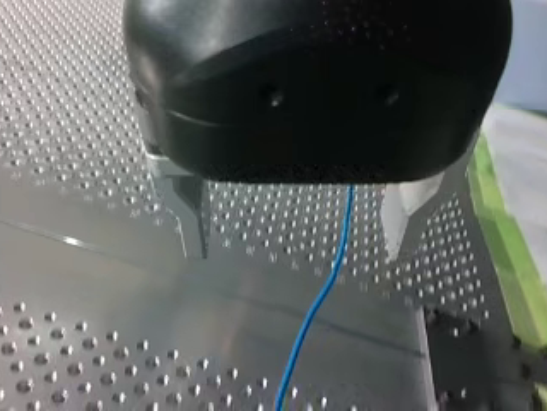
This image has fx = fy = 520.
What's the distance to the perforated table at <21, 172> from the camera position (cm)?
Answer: about 42.5cm
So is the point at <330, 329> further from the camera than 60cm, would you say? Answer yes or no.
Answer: no
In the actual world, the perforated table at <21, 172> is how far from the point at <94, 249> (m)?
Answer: about 0.106m
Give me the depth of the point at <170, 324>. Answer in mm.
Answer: about 344mm
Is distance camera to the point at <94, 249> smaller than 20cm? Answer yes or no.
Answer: no
